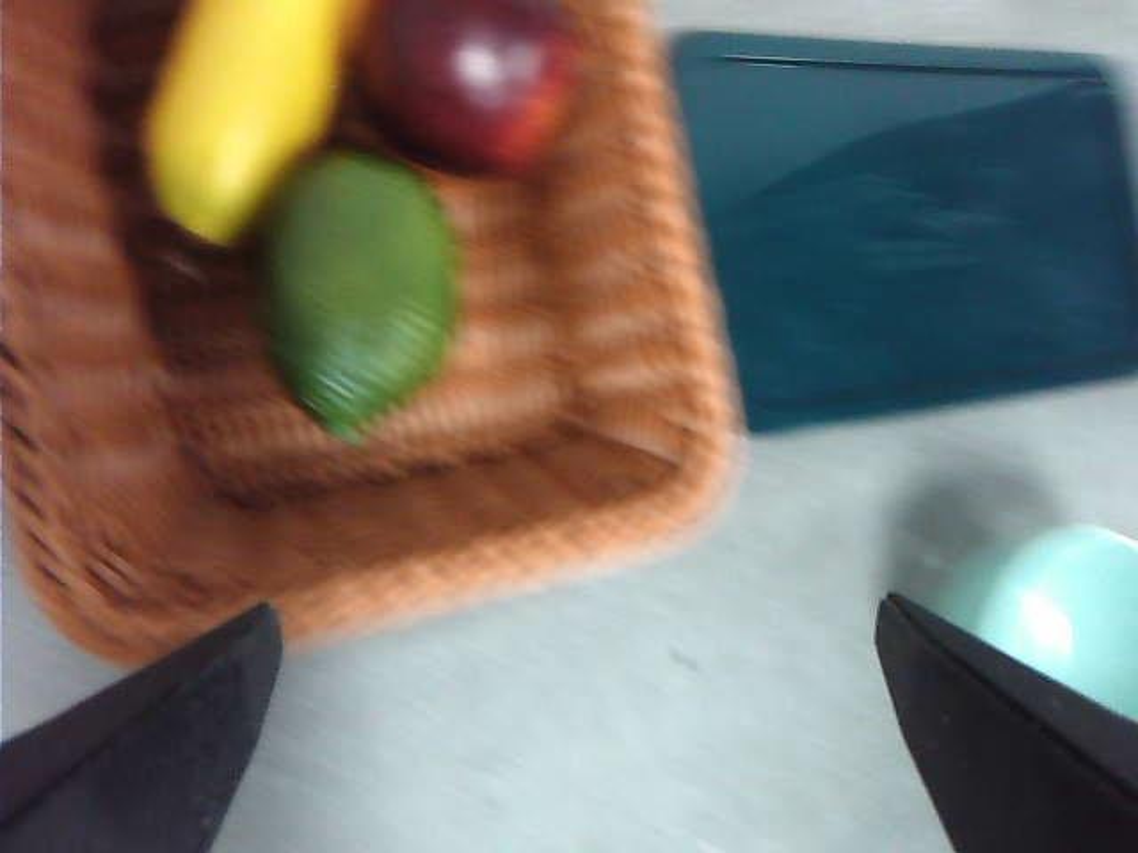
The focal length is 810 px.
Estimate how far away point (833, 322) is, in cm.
35.1
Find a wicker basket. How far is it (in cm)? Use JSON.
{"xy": [692, 462], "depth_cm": 25.6}
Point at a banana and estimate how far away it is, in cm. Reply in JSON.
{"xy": [232, 105], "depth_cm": 23.4}
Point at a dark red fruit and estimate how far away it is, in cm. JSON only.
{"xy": [473, 70], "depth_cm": 23.7}
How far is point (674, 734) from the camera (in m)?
0.32
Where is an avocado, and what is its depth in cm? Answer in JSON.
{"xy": [361, 290], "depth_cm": 23.0}
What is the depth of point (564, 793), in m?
0.30
